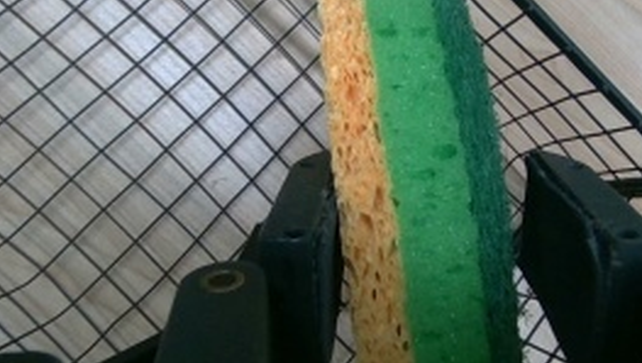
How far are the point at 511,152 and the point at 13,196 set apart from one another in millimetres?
163

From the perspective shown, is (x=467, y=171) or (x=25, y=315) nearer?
(x=467, y=171)

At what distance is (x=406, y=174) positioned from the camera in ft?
0.250

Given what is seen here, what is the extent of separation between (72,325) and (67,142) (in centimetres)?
5.5

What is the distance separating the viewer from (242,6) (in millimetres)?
182

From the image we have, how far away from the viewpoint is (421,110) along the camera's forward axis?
7.7 cm

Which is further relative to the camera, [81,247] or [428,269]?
[81,247]

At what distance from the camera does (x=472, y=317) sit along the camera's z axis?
2.90 inches

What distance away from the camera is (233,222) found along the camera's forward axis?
0.176 m

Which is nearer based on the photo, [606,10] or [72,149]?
[72,149]

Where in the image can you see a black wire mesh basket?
(57, 71)

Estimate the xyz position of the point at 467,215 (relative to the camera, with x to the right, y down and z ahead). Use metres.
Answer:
(0.021, 0.005, 0.074)

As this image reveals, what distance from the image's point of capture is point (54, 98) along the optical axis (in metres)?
0.175

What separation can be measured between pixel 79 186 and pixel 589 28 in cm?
19.2

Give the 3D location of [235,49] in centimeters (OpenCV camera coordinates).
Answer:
(-2.8, -4.5, 18.2)

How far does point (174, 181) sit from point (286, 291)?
0.364 ft

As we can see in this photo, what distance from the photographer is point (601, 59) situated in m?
0.197

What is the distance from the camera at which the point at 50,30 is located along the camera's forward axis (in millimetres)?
177
